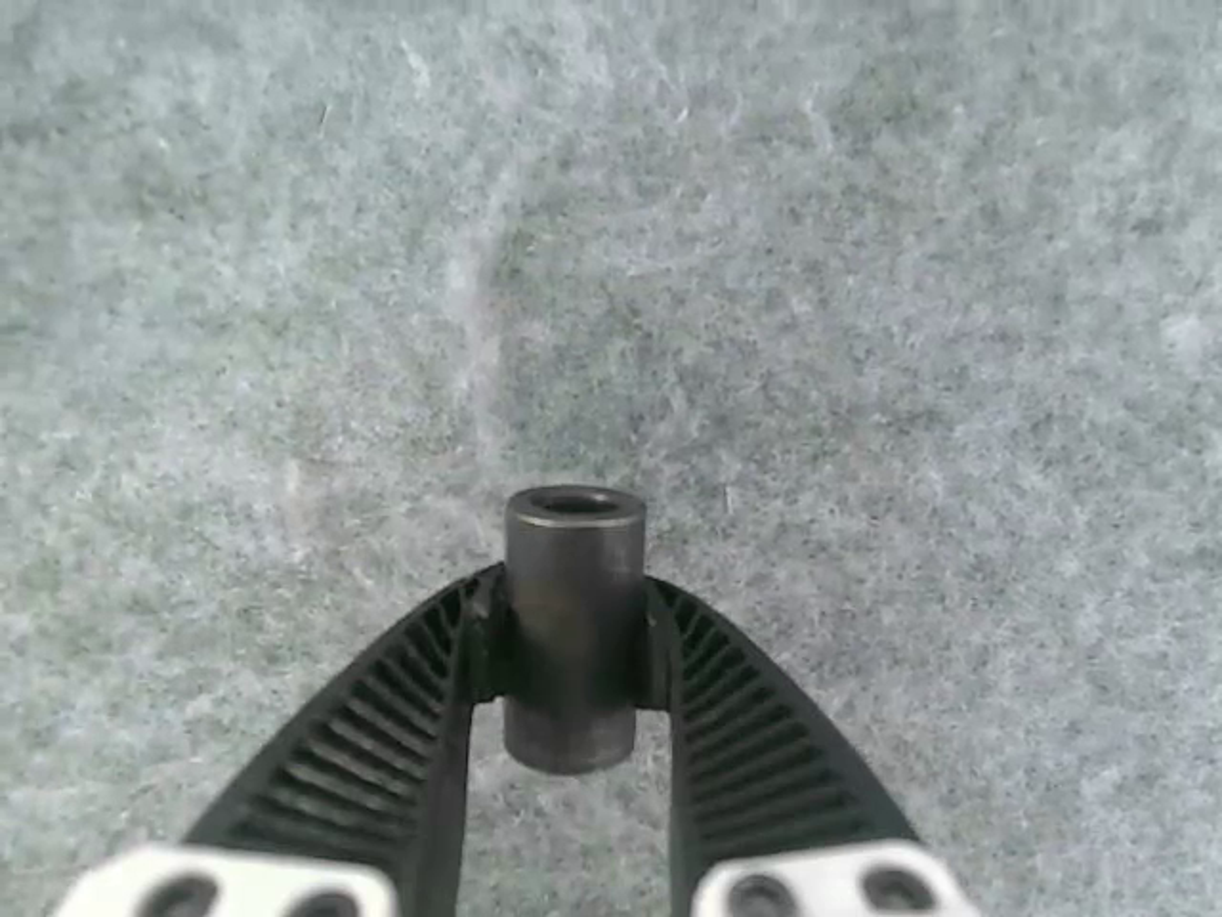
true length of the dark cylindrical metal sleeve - 42 mm
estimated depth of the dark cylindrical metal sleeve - 116 mm
